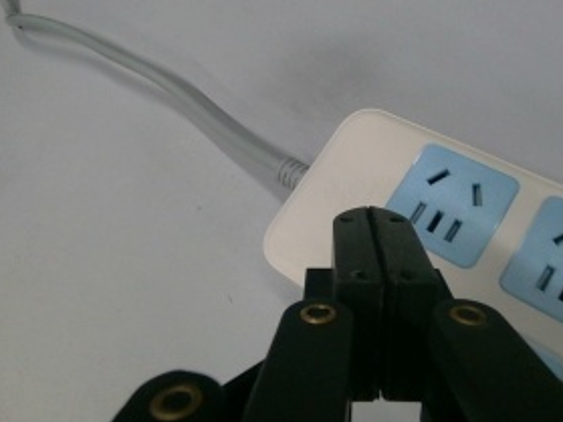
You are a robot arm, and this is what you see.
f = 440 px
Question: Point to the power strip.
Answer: <539, 261>

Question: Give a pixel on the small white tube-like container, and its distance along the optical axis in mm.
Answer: Not in this picture.

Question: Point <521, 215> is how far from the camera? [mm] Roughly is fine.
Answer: Roughly 126 mm.

